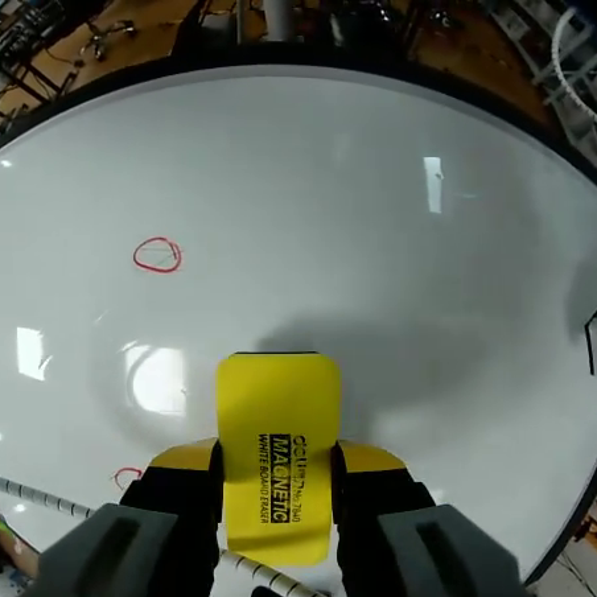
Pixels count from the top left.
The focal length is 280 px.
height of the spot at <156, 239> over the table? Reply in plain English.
It's 0 mm up.
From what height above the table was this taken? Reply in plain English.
It's 148 mm up.
